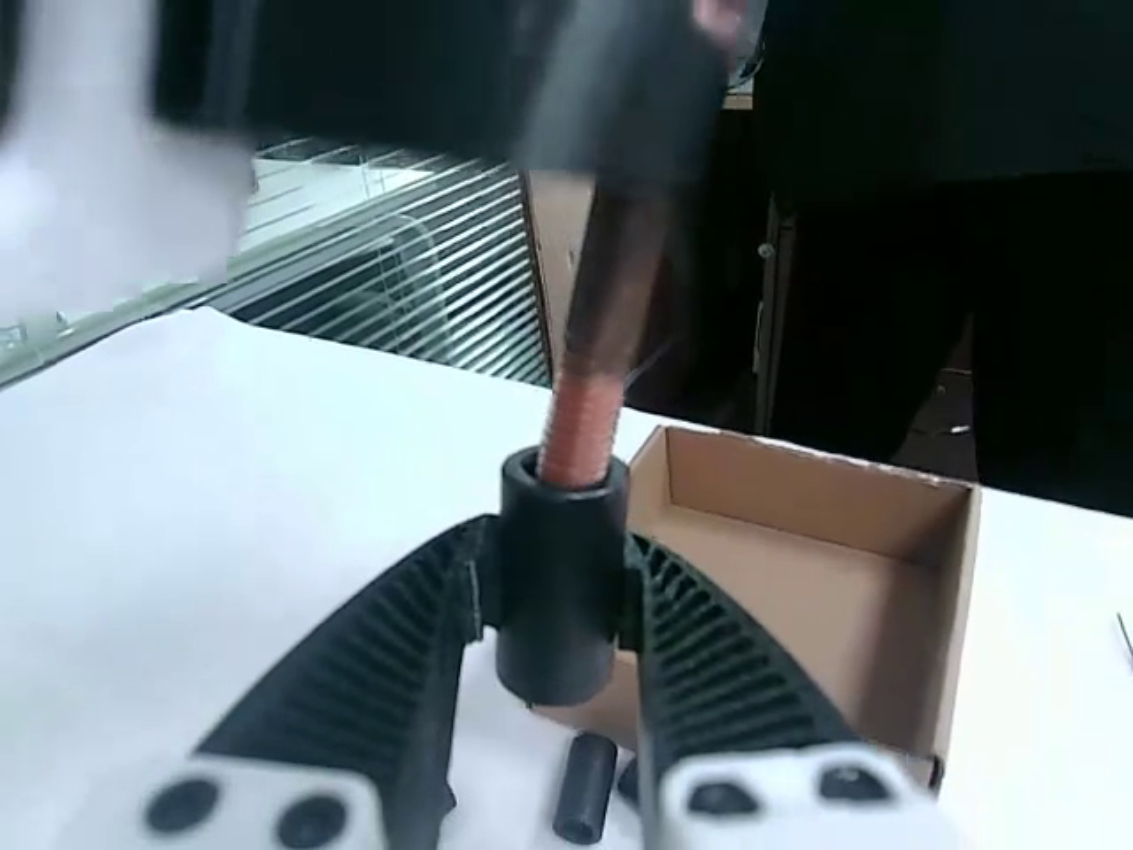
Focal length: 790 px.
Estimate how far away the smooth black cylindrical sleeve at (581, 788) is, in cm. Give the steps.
Actual size ≈ 1.7 cm
Edges: (562, 784), (609, 794)
Size in the image = √((609 − 562)² + (794 − 784)²) = 48 px
Depth = focal length × actual size / size in the image = 790 × 1.7 / 48 = 28.0 cm
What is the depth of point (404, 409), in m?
0.569
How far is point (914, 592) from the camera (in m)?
0.376
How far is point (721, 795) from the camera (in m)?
0.077
